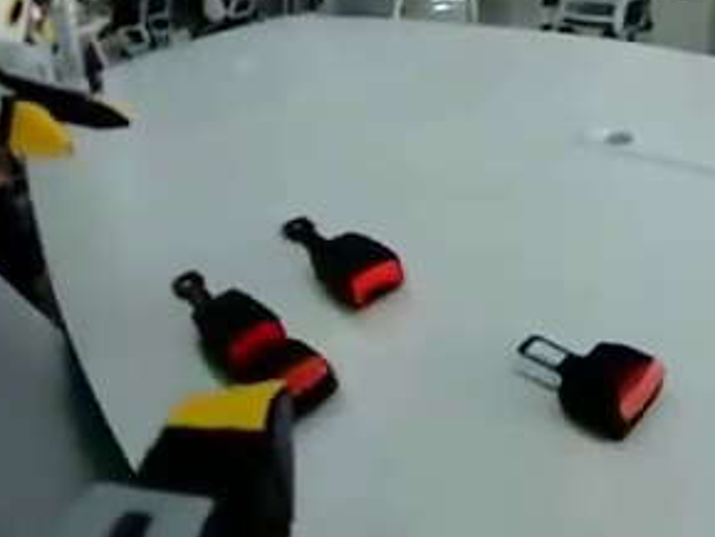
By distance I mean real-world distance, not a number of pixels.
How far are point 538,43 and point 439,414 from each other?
1.03 m

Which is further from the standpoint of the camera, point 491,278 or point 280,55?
point 280,55

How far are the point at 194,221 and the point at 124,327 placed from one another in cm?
17.2

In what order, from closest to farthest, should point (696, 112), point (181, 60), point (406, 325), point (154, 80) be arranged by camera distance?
point (406, 325) < point (696, 112) < point (154, 80) < point (181, 60)

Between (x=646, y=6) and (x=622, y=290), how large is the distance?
122.63 inches

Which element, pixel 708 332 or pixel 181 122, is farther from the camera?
pixel 181 122

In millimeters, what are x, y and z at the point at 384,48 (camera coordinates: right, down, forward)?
(45, -516, 1168)

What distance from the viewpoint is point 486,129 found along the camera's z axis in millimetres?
649

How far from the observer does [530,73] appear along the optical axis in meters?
0.85

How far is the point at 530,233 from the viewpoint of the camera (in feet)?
1.43

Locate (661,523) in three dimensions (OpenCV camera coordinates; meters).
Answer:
(0.133, 0.135, 0.206)

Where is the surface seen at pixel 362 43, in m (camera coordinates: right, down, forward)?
(-0.011, -0.560, 1.247)

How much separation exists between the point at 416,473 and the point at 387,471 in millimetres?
17

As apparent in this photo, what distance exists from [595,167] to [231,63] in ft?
3.37

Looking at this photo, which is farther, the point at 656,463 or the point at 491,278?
the point at 491,278

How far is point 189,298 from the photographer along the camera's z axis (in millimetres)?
431

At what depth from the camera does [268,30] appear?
161.4 cm

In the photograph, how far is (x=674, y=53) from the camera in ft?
2.91

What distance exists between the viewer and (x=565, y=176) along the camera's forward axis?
51.1cm

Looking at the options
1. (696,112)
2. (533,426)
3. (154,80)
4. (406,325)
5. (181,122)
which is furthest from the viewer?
(154,80)

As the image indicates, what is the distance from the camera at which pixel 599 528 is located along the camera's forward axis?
0.711 ft

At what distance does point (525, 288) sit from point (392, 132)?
0.37 metres

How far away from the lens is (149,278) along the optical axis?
475 mm
